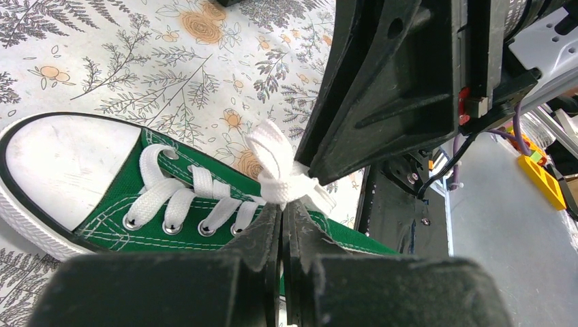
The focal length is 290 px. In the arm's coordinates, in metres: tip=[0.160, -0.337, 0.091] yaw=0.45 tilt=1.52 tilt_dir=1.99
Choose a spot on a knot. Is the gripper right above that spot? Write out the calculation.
Knot: at (287, 185)
Spot straight below the gripper: (286, 203)
Gap right in the picture ~ -0.014 m
Gap up in the picture ~ -0.008 m, after correcting for the viewing angle (in raw pixels, the point is above the landing spot)
Picture right, in the arm's axes = (cos(yaw), sin(yaw)) = (cos(0.45), sin(0.45)) = (0.900, 0.435)
Picture up, in the arm's axes = (-sin(yaw), cos(yaw)) = (-0.435, 0.900)
Move = gap right * picture right + gap up * picture up = -0.014 * (0.900, 0.435) + (-0.008) * (-0.435, 0.900) = (-0.009, -0.013) m
Goal = tip + move = (0.160, -0.337) + (-0.009, -0.013) = (0.151, -0.350) m
Distance to move = sqrt((-0.009)**2 + (-0.013)**2) = 0.016 m
Lined up (within 0.02 m)? 0.016 < 0.02, so yes
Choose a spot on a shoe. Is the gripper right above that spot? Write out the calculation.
Shoe: at (109, 189)
Spot straight below the gripper: (286, 203)
Gap right in the picture ~ -0.079 m
Gap up in the picture ~ 0.002 m
Picture right, in the arm's axes = (cos(yaw), sin(yaw)) = (cos(0.45), sin(0.45)) = (0.900, 0.435)
Picture up, in the arm's axes = (-sin(yaw), cos(yaw)) = (-0.435, 0.900)
Move = gap right * picture right + gap up * picture up = -0.079 * (0.900, 0.435) + 0.002 * (-0.435, 0.900) = (-0.072, -0.033) m
Goal = tip + move = (0.160, -0.337) + (-0.072, -0.033) = (0.088, -0.370) m
Distance to move = sqrt((-0.072)**2 + (-0.033)**2) = 0.079 m
Lined up (within 0.02 m)? 0.079 >= 0.02, so no
